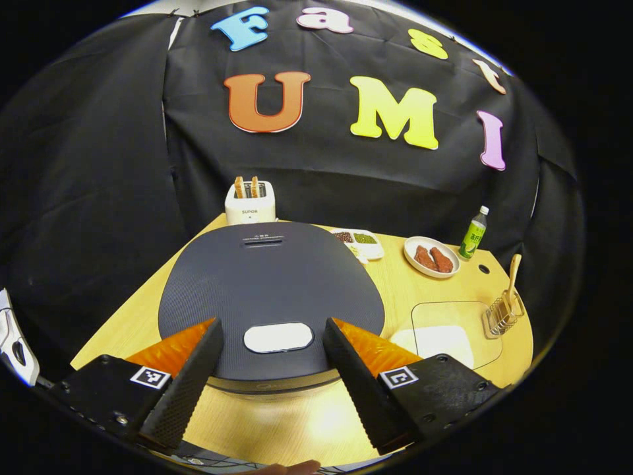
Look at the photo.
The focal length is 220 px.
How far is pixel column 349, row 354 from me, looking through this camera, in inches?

4.1 inches

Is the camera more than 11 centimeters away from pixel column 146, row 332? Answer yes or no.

yes

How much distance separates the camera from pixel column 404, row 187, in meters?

0.720 meters

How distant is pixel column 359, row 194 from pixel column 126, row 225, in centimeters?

89.9 centimeters

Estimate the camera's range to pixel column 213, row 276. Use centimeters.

18.9 centimeters

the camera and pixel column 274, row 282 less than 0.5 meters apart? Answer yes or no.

yes

